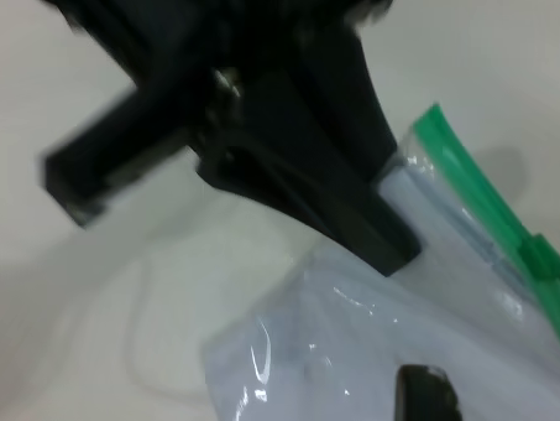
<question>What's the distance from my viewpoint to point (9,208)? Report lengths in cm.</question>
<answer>47.7cm</answer>
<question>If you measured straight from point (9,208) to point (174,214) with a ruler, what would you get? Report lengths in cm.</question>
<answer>12.6cm</answer>
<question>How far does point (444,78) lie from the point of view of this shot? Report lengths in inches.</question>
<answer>15.4in</answer>
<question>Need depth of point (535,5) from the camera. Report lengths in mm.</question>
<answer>396mm</answer>
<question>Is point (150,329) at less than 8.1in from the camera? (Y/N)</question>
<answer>N</answer>
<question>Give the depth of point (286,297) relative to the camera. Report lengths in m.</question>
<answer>0.365m</answer>
